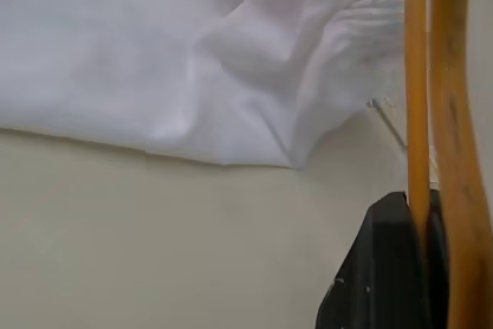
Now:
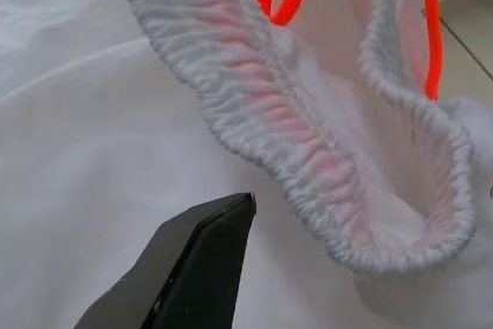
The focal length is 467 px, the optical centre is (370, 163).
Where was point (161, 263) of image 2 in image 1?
on the gripper
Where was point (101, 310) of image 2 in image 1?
on the gripper
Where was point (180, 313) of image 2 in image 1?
on the gripper
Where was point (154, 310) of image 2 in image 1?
on the gripper
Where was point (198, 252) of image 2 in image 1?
on the gripper
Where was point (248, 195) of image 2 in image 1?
on the gripper
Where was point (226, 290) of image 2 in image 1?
on the gripper
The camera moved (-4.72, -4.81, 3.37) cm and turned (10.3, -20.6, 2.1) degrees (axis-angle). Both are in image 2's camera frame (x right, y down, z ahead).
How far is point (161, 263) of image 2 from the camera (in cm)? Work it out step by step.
Match in image 1: it moves with the camera, so can't triangulate
Depth ≈ 6.8 cm
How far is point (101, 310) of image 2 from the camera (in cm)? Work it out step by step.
Match in image 1: it moves with the camera, so can't triangulate
Depth ≈ 6.1 cm
